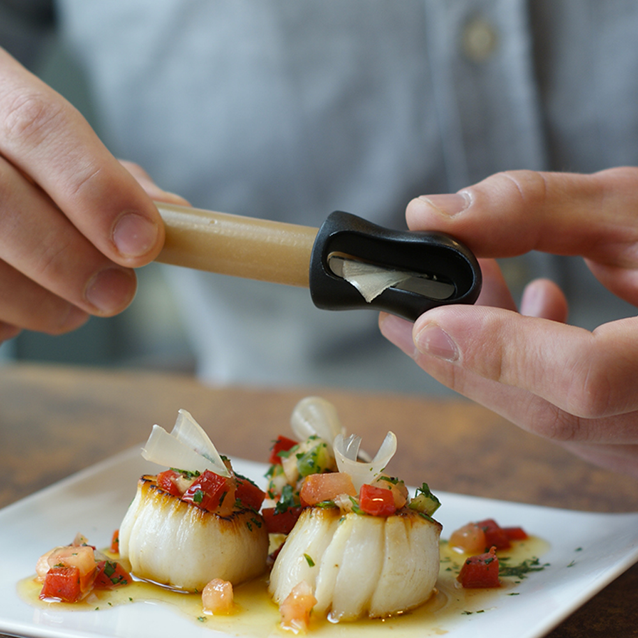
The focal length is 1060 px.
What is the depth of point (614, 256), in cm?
32.5
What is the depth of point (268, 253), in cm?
28.9
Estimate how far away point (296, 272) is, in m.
0.287
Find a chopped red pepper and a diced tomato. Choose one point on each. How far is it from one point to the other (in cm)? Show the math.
Chopped red pepper: pixel (212, 493), depth ≈ 28.6 cm
Diced tomato: pixel (325, 487), depth ≈ 28.3 cm
Offset in the image plane ≈ 3.1 cm
Depth offset = 28.6 - 28.3 = 0.3 cm
Distance = sqrt(offset in the image plane^2 + depth offset^2) = sqrt(3.1^2 + 0.3^2) = 3.1 cm
